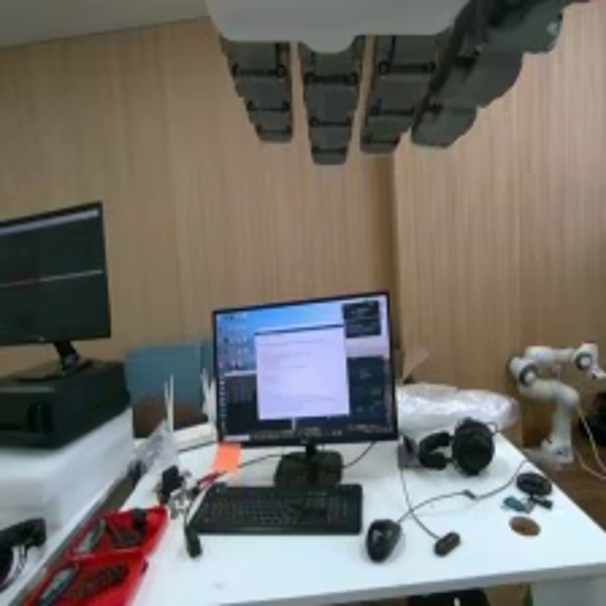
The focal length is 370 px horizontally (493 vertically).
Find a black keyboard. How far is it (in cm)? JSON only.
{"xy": [223, 509], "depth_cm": 96.6}
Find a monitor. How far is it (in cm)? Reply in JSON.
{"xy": [52, 269], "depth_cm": 115.9}
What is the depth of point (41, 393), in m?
1.031
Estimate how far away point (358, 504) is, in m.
0.928
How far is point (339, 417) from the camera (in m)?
1.069
